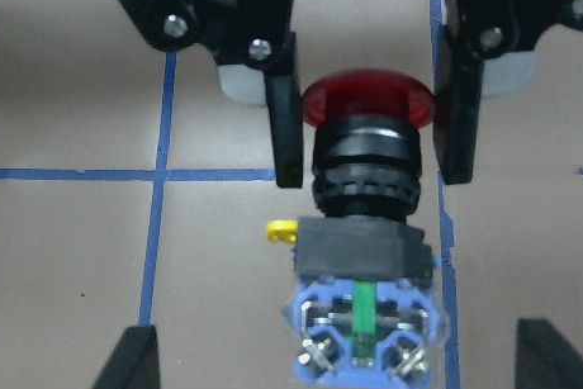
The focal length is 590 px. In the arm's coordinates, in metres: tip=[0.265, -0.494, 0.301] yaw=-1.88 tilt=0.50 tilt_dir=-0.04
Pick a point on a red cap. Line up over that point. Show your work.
Red cap: pixel (368, 98)
Where the gripper would land: (333, 336)
Offset right in the picture ≈ 0.014 m
Offset up in the picture ≈ 0.060 m
Picture right, in the arm's axes = (cos(yaw), sin(yaw)) = (cos(-1.88), sin(-1.88)) = (-0.304, -0.953)
Picture up, in the arm's axes = (-sin(yaw), cos(yaw)) = (0.953, -0.304)
Move = offset right × picture right + offset up × picture up = 0.014 × (-0.304, -0.953) + 0.060 × (0.953, -0.304) = (0.053, -0.032) m
Goal = tip + move = (0.265, -0.494) + (0.053, -0.032) = (0.318, -0.526) m
Distance to move = √(0.053² + (-0.032)²) = 0.062 m
Lined up already (within 0.02 m)? 0.062 ≥ 0.02, so no
